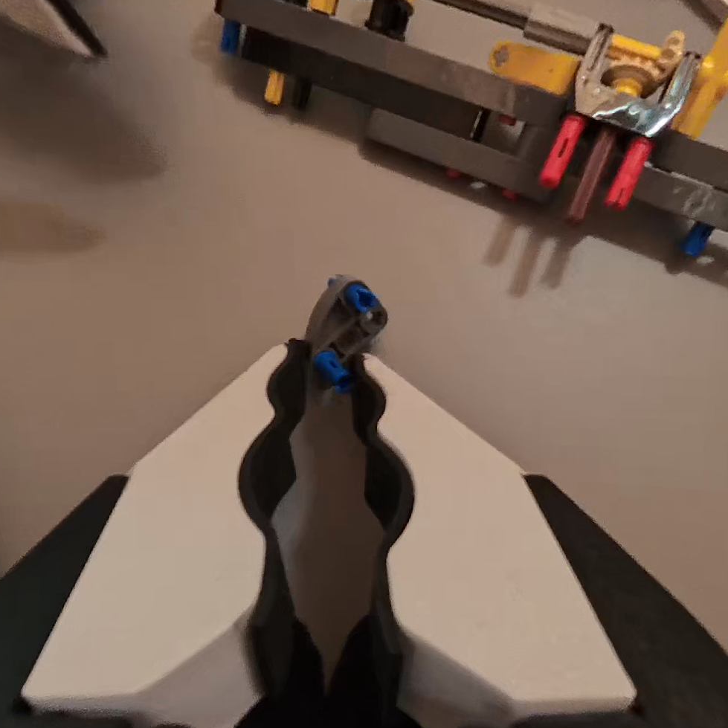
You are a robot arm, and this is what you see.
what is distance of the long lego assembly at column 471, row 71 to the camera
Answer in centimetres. 16.0 cm
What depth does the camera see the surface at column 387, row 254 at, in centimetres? 16.8 cm
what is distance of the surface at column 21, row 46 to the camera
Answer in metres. 0.187 m
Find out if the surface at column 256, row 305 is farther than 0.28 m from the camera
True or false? false
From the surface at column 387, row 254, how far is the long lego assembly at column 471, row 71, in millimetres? 48 mm
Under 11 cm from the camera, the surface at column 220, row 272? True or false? false
